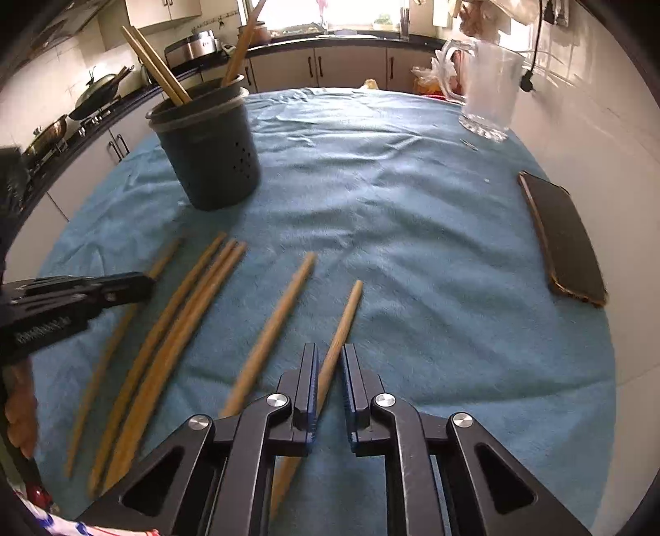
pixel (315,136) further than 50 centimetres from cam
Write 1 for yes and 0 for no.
0
